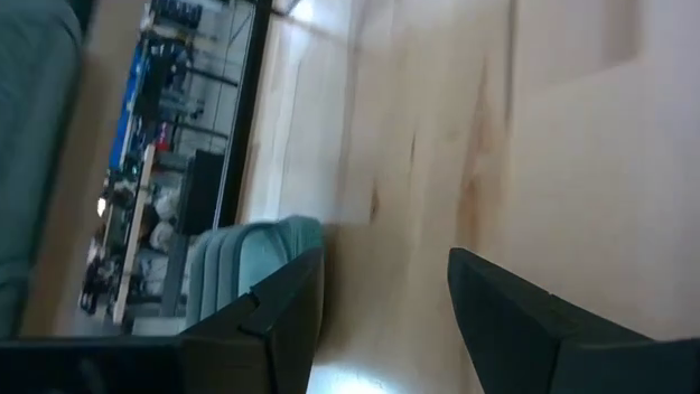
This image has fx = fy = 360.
The distance from the camera to the spot at <584, 290> is 111 mm.
The spot at <404, 69> is at a depth of 210 mm.
Seen from the camera, the spot at <606, 128> lies at a depth of 114 mm.
The distance from the camera to the spot at <400, 217> is 190 mm.
The distance separating the spot at <297, 352> and the spot at <301, 39> is roughly 345 mm.
As far as I can tell, the spot at <301, 39> is 362 mm from the camera.
The distance separating the spot at <404, 69> and the spot at <400, 217> is roughly 87 mm.
